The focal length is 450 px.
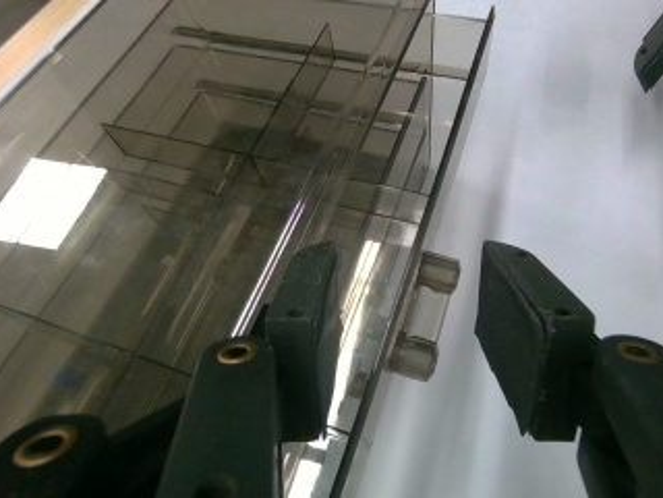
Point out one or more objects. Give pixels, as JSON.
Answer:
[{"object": "small clear plastic handle", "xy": [425, 314]}]

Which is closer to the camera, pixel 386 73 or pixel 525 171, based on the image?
pixel 386 73

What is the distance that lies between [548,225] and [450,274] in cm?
12.3

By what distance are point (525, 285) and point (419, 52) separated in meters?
0.135

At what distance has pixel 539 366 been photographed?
71 mm

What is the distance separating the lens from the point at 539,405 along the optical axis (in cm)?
7.3

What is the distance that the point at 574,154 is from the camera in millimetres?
241

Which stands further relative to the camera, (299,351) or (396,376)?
(396,376)

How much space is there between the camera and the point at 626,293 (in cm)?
20.0

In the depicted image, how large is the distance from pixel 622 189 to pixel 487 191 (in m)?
0.070

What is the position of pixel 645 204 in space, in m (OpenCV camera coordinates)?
(0.163, -0.023, 0.220)

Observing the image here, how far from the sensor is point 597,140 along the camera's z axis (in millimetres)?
243

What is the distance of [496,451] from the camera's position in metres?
0.179

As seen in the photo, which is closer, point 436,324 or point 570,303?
point 570,303

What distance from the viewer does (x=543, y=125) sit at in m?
0.253

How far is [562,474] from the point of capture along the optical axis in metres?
0.171

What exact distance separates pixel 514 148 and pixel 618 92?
0.078m

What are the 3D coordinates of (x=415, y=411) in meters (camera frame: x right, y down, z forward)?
(0.036, 0.070, 0.191)
